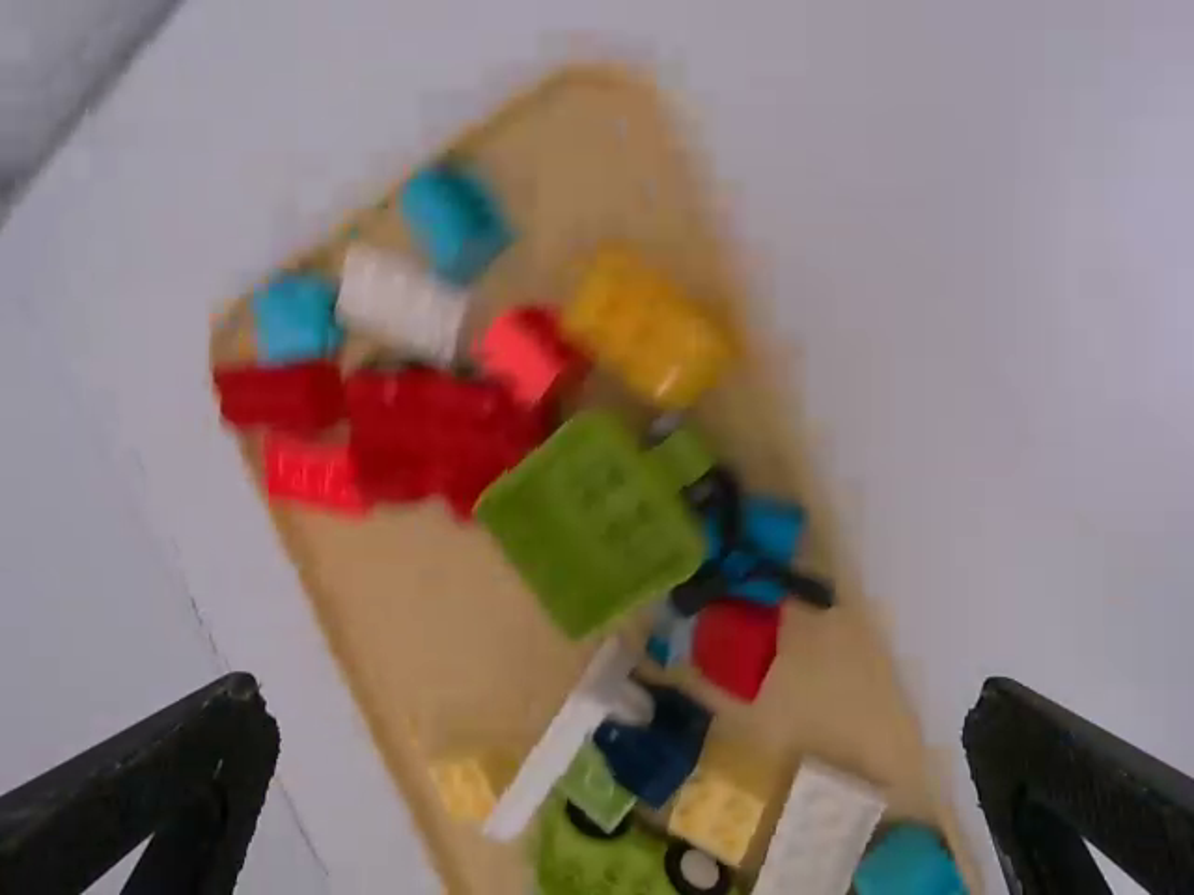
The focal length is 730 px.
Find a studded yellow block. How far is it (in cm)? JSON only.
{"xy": [715, 815], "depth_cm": 29.1}
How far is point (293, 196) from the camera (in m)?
0.33
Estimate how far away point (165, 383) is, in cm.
40.3
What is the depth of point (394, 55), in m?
0.29
